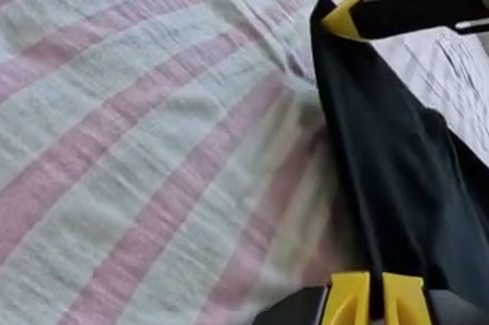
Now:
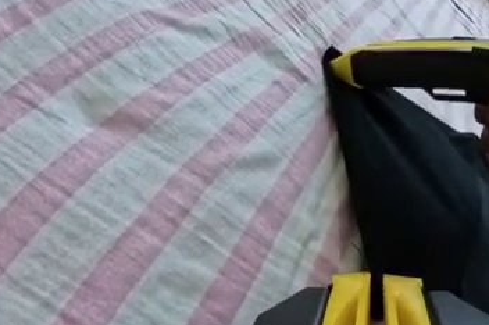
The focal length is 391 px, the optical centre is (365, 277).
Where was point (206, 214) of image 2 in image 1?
[125, 155]
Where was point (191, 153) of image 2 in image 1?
[116, 89]
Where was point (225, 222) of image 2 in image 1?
[147, 166]
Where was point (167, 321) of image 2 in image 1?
[70, 271]
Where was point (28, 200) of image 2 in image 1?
out of view
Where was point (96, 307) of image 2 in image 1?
out of view
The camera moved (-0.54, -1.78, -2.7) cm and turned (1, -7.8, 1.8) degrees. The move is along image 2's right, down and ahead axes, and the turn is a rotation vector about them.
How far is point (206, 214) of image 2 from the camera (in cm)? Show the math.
In image 1: (125, 155)
Lens distortion: too large to triangulate
Depth by eye: about 20.5 cm
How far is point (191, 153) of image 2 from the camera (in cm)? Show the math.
In image 1: (116, 89)
Lens distortion: too large to triangulate
Depth by eye: about 21.0 cm
